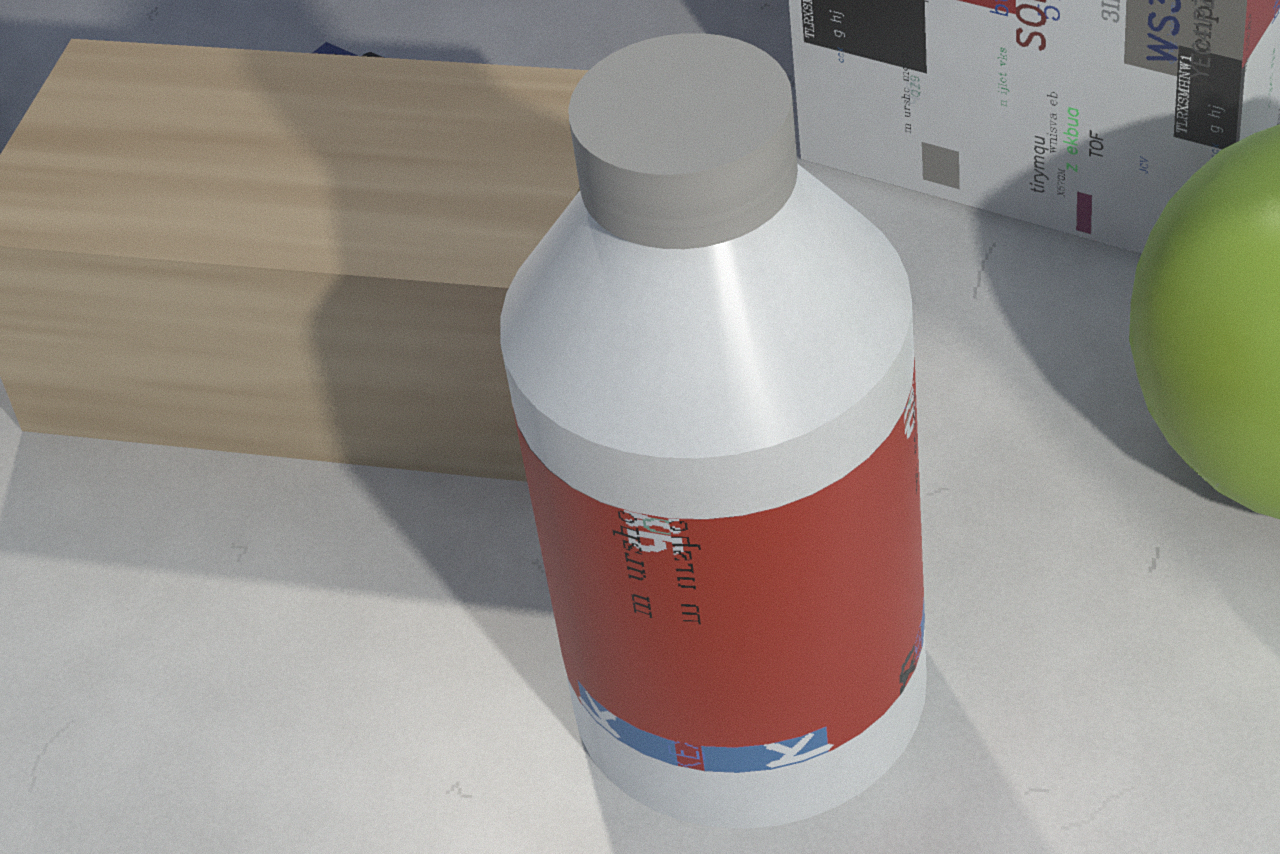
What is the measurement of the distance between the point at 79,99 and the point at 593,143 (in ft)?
0.582

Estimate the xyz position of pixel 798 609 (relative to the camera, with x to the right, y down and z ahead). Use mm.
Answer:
(23, 27, 372)

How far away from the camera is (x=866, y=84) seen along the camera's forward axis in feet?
1.634

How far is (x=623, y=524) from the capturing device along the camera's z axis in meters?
0.361

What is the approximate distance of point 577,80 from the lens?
470mm

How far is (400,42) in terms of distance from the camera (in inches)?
22.26

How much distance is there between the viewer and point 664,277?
34.3 centimetres

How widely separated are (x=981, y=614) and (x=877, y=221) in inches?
4.08

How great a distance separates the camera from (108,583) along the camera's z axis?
460 mm

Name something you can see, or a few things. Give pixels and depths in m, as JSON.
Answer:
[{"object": "bottle", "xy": [721, 447], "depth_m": 0.347}]

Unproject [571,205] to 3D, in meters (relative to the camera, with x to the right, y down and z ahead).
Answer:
(-0.010, -0.031, 0.360)

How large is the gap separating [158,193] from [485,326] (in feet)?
0.222

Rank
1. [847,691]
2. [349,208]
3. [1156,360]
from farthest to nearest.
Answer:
[349,208], [1156,360], [847,691]

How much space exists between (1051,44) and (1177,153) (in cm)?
3.1

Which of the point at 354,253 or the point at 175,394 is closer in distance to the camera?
the point at 354,253

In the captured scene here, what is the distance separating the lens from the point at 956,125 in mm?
493

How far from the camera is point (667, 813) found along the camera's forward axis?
41.1 cm

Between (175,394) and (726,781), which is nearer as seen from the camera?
(726,781)
